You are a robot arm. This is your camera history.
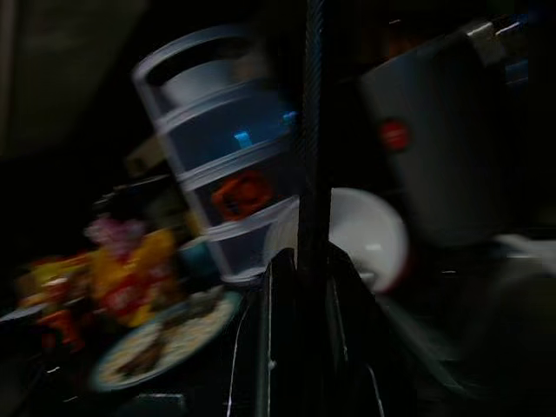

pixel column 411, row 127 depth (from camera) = 37.2cm.
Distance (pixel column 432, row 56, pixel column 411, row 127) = 7.1cm.
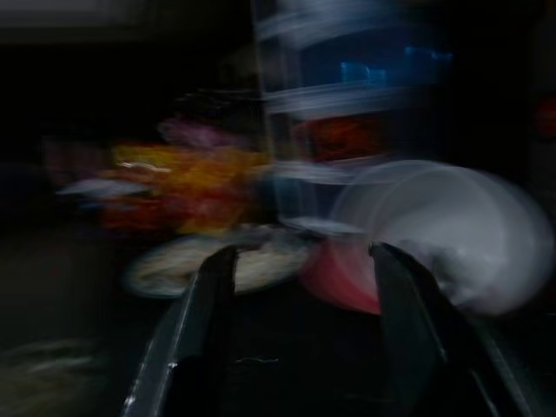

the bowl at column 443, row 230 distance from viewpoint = 28.1cm.
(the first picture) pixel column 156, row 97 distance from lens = 57.1cm.
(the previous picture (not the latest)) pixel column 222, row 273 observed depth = 60.4cm.
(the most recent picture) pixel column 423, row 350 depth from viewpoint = 7.0cm.
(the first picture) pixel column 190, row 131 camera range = 56.2cm.
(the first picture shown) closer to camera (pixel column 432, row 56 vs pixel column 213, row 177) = Pixel column 432, row 56.
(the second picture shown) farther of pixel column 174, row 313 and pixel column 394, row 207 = Pixel column 394, row 207.
